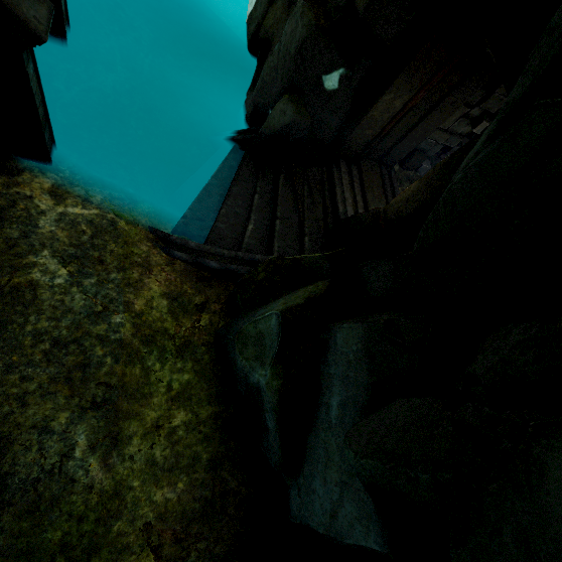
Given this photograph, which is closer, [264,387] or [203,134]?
[264,387]

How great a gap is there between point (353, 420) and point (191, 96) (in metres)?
9.76

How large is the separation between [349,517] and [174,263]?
208 inches

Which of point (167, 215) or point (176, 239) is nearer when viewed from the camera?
point (176, 239)

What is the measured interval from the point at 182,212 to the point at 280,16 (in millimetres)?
5268

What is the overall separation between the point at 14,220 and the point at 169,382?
3773mm

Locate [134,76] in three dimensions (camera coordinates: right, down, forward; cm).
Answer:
(-385, -540, 885)

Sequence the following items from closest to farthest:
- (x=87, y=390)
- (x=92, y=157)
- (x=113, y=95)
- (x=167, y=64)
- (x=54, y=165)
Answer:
1. (x=87, y=390)
2. (x=54, y=165)
3. (x=92, y=157)
4. (x=113, y=95)
5. (x=167, y=64)

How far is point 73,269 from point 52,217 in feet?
3.85

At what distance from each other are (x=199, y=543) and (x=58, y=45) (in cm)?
1057

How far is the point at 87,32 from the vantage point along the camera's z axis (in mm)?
8504

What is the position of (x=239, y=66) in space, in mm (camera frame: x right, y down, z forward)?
(-1343, -6964, 10809)

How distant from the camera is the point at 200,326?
19.6 ft

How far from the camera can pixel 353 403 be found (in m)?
3.32

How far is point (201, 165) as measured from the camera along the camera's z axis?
28.9ft

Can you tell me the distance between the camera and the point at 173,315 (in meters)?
5.94

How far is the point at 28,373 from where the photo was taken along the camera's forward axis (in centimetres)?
476

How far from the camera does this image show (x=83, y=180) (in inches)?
271

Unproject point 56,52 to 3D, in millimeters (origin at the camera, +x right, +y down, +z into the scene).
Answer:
(-5221, -5317, 7922)

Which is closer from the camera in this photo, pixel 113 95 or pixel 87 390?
pixel 87 390

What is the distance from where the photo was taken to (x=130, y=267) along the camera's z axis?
6172 millimetres

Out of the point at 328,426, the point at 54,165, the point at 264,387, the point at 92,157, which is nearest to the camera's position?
the point at 328,426

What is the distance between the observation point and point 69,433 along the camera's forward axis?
183 inches
